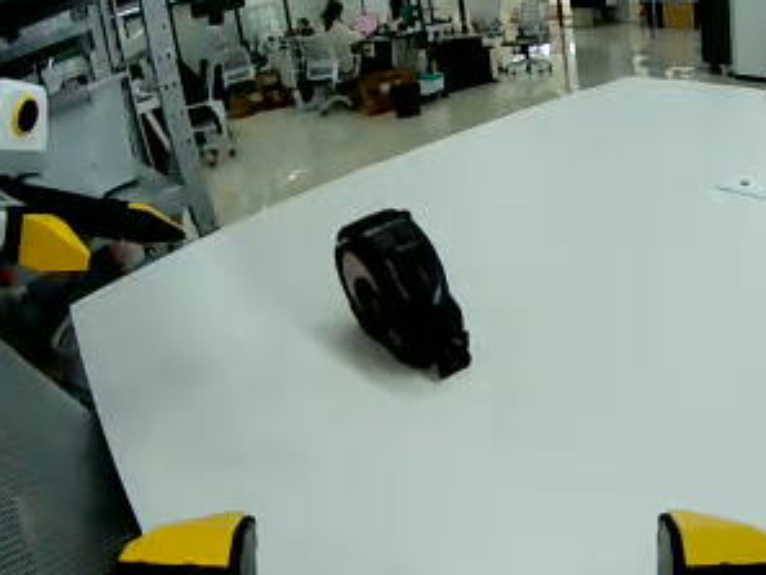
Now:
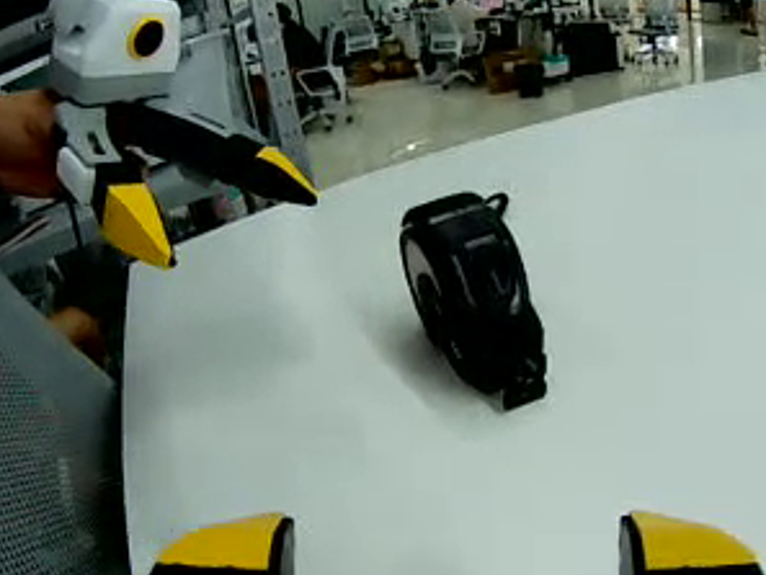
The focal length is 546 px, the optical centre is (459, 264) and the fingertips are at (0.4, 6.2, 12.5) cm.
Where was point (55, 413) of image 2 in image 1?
[39, 442]
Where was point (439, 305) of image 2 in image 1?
[377, 302]
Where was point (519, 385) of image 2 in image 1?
[448, 358]
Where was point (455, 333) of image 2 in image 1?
[393, 323]
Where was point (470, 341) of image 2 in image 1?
[407, 328]
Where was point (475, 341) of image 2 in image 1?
[411, 327]
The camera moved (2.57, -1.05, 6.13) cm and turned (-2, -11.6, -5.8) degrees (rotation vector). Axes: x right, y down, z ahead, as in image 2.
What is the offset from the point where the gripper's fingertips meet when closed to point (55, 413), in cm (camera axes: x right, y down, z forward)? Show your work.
Same point in image 1: (39, 442)
Lens distortion: large, but it mostly cancels out here
Corrected for the turn = (39, 442) rotated by (2, 11.6, 5.8) degrees = (183, 369)
Parallax in x = 183 − 55 = 128 px
Pixels from centre = 183 − 459 = -276 px
Depth = (focal length × move right − pixels from centre × move ahead) / parallax = (546 × 2.57 − (-276) × 6.13) / 128 = (1403.22 − (-1691.88)) / 128 = 3095.1 / 128 = 24.2 cm
Right of the camera ≈ -23.2 cm
Down from the camera ≈ 8.6 cm
From the fingertips = (right, down, depth) − fingertips = (-23.2, 8.6, 24.2) − (0.4, 6.2, 12.5) = (-23.6, 2.4, 11.7) cm
Between the fingers? no
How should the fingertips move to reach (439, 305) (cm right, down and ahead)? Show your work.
Same point in image 1: (377, 302)
Lens distortion: small
Corrected for the turn = (377, 302) rotated by (2, 11.6, 5.8) degrees = (486, 280)
Parallax in x = 486 − 439 = 47 px
Pixels from centre = 486 − 459 = 27 px
Depth = (focal length × move right − pixels from centre × move ahead) / parallax = (546 × 2.57 − 27 × 6.13) / 47 = (1403.22 − 165.51) / 47 = 1237.71 / 47 = 26.3 cm
Right of the camera = (x − centre x) × depth / focal length = (439 − 459) × 26.3 / 546 = -1.0 cm
Down from the camera = (y − centre y) × depth / focal length = (305 − 264) × 26.3 / 546 = 2.0 cm
From the fingertips = (right, down, depth) − fingertips = (-1.0, 2.0, 26.3) − (0.4, 6.2, 12.5) = (-1.4, -4.2, 13.8) cm
Between the fingers? no
